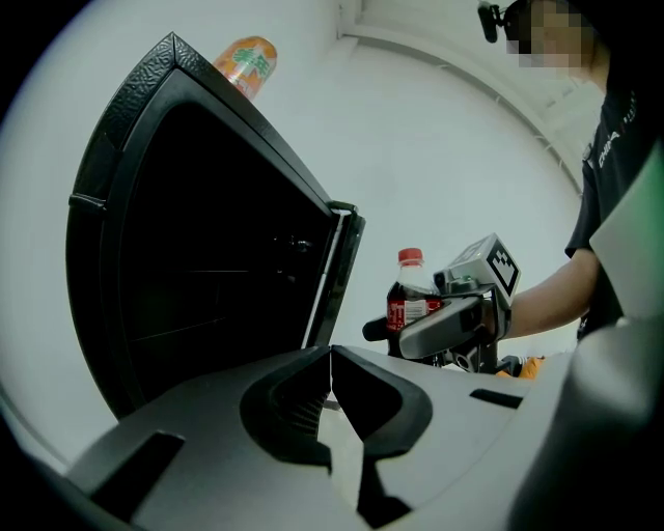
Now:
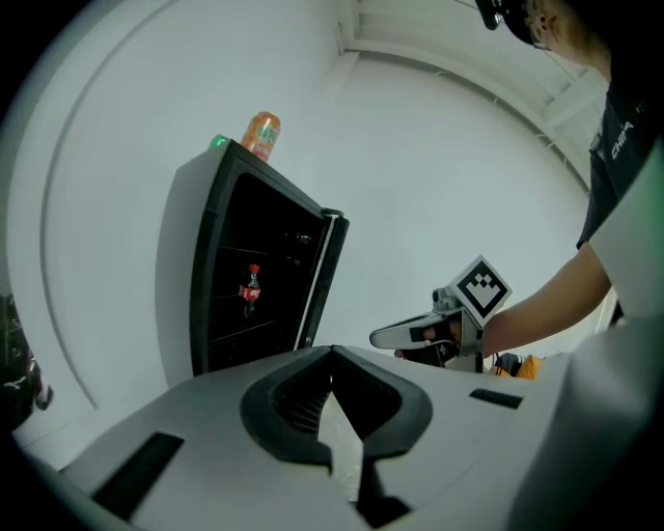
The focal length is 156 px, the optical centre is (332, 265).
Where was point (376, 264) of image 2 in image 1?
[385, 272]
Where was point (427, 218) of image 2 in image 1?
[442, 217]
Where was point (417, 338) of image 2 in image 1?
moved
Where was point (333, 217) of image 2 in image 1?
[342, 214]
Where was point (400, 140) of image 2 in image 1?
[410, 128]
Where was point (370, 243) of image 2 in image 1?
[378, 246]
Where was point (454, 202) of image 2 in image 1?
[470, 201]
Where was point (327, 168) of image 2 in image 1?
[324, 155]
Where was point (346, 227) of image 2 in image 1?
[360, 229]
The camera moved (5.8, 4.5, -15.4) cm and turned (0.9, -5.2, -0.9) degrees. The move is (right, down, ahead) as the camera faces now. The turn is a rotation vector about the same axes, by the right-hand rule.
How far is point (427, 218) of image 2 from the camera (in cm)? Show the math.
In image 1: (442, 217)
Lens distortion: too large to triangulate
Estimated depth ≈ 69.4 cm
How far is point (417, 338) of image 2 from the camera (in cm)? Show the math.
In image 1: it moved, so can't triangulate
Estimated depth ≈ 17.6 cm
